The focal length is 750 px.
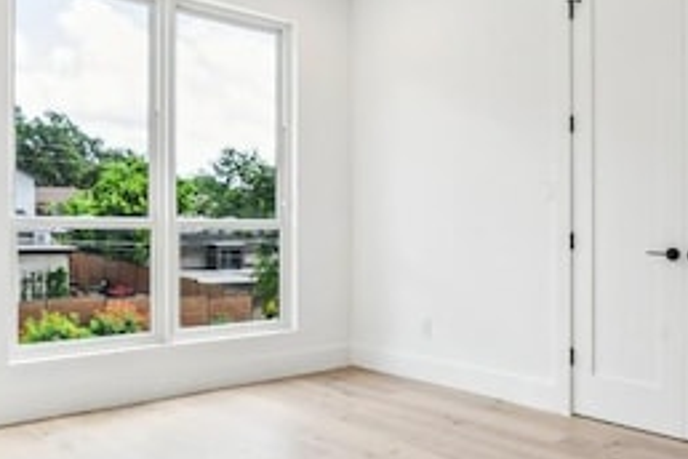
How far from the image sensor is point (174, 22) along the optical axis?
4.63m

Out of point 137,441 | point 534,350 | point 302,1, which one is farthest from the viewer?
point 302,1

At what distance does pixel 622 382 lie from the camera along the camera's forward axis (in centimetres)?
395

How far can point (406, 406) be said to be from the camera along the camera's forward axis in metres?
4.35

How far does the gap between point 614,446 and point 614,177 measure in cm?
139

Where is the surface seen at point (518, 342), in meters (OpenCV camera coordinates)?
(1.06, 0.68, 4.47)

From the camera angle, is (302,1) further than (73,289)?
Yes

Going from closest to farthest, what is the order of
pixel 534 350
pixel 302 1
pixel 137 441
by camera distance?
1. pixel 137 441
2. pixel 534 350
3. pixel 302 1

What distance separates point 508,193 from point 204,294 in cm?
203

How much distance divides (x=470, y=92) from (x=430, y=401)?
76.2 inches

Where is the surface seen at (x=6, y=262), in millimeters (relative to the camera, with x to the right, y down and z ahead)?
(-1732, 165, 4012)

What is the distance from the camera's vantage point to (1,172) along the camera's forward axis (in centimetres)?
399

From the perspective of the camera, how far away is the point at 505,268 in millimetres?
4545

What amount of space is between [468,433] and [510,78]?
2097 millimetres

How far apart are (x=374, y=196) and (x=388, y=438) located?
2070 millimetres

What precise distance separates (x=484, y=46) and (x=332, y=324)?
2.23 m

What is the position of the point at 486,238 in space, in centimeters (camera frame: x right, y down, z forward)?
(91, 5, 465)

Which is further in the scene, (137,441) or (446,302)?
(446,302)

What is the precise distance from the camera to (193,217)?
4.79m

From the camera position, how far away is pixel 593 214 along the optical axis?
406cm

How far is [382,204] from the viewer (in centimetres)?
532

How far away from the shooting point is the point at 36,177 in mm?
4156

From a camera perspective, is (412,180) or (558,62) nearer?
(558,62)
